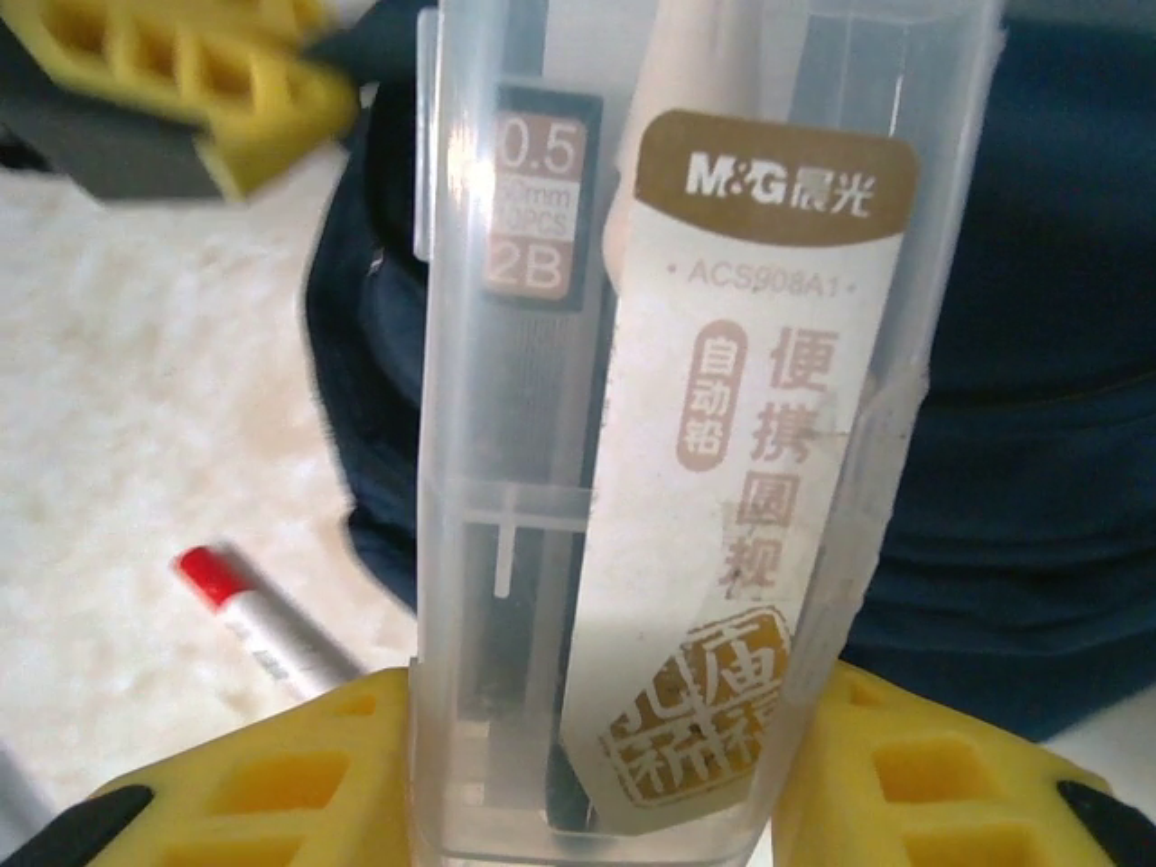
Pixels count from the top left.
Measure how far the brown-and-white label at 768,226 and the red cap at 206,569 are from each other.
(1) 27 inches (2) 13 inches (3) 3 inches (4) 6 inches
-> (2) 13 inches
Give me the range from the camera to the marker pen at 291,649.
(1) 11 inches (2) 17 inches
-> (1) 11 inches
Camera distance of the brown-and-white label at 768,226? Round it.
-> 2 inches
how wide is the brown-and-white label at 768,226, more than 0.37 inches?
(1) No (2) Yes
-> (2) Yes
